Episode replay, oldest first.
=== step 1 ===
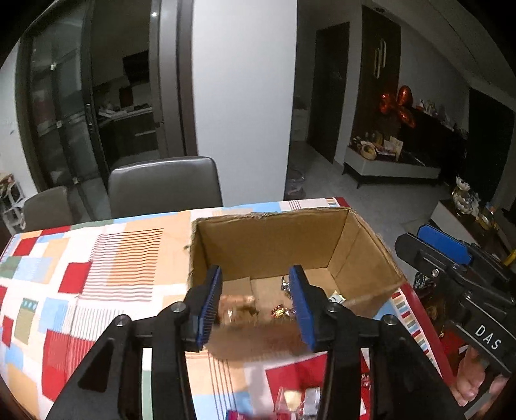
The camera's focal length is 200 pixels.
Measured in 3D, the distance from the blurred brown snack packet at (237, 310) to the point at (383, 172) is 238.5 cm.
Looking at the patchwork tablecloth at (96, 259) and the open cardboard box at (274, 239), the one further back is the patchwork tablecloth.
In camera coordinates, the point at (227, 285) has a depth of 32.9 cm.
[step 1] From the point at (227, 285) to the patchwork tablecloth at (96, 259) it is 33.8 cm.
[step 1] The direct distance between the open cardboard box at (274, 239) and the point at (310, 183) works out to 196.7 cm.
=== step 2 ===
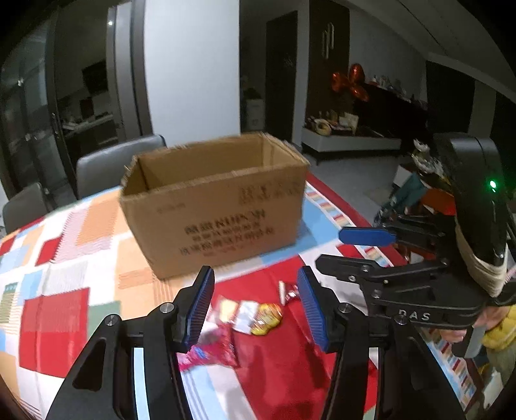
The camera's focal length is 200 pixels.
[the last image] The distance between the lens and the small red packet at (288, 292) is 25.0 cm.
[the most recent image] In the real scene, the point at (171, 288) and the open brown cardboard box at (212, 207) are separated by 14.7 cm, point to point.
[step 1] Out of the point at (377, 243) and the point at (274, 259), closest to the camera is the point at (377, 243).
